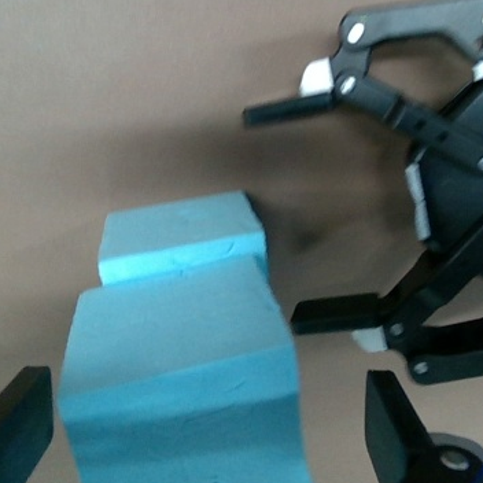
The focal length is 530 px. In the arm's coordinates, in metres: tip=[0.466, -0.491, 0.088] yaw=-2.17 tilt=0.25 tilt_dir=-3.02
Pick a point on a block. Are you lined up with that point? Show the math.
Block: pixel (162, 239)
Where the gripper would land: (211, 381)
Error right in the image ≈ -0.012 m
Error up in the image ≈ 0.027 m
Image right, in the arm's axes = (cos(yaw), sin(yaw)) = (cos(-2.17), sin(-2.17)) = (-0.564, -0.826)
Image up, in the arm's axes = (-sin(yaw), cos(yaw)) = (0.826, -0.564)
Move = error right * image right + error up * image up = -0.012 * (-0.564, -0.826) + 0.027 * (0.826, -0.564) = (0.029, -0.005) m
New position = tip + move = (0.466, -0.491) + (0.029, -0.005) = (0.495, -0.496) m
Length of the move = sqrt(0.029^2 + (-0.005)^2) = 0.029 m
Lined up (within 0.02 m)? 0.029 >= 0.02, so no
